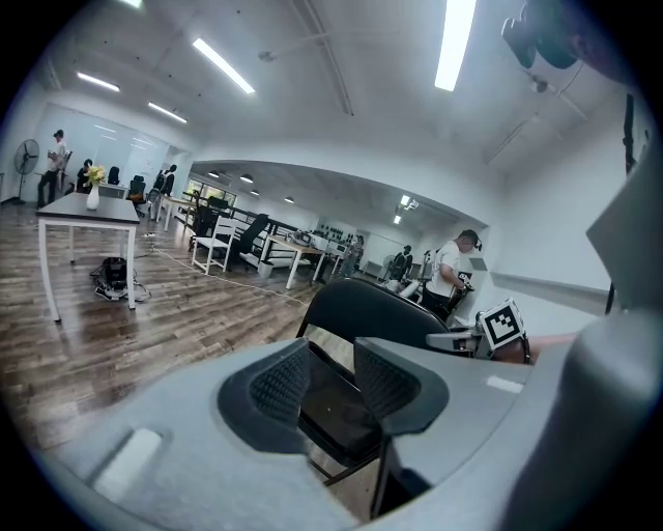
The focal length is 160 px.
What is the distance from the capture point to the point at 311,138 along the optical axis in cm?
260.7

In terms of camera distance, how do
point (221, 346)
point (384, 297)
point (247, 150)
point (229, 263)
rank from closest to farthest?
1. point (384, 297)
2. point (221, 346)
3. point (229, 263)
4. point (247, 150)

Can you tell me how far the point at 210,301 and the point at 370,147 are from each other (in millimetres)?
3240

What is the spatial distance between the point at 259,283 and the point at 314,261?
6.686ft

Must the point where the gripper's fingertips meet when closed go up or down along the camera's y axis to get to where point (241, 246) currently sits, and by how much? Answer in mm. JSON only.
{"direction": "up", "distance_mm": 355}

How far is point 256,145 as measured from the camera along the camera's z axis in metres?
3.04

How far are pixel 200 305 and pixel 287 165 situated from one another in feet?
9.58

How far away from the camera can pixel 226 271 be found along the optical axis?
2.34 metres

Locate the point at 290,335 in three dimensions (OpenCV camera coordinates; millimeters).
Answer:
(-412, 766, 1523)

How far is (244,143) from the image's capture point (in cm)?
315.6

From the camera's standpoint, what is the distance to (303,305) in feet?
7.54

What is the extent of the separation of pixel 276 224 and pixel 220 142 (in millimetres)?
3733

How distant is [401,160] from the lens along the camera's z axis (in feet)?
7.02

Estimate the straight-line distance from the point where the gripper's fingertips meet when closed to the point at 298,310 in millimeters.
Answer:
2122

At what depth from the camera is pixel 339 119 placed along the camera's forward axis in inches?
94.90

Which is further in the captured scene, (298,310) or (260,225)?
(260,225)

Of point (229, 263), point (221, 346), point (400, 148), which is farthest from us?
point (229, 263)

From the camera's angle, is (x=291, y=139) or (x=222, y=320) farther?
(x=291, y=139)

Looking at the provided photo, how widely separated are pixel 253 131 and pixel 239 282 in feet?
12.63

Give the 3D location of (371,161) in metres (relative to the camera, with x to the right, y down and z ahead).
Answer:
(0.689, -1.686, 2.290)

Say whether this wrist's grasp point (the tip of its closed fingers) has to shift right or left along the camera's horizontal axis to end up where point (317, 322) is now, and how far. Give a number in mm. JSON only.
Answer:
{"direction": "left", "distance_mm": 49}

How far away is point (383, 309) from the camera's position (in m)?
0.39

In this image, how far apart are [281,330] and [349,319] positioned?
1377 millimetres

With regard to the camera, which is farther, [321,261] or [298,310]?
[321,261]

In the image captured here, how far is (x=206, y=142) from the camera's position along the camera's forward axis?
377.7 centimetres

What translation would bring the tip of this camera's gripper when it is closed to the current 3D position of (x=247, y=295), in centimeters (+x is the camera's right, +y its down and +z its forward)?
(-112.2, 38.5, 182.4)

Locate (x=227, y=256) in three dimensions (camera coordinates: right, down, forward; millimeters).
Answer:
(-1634, -92, 2230)
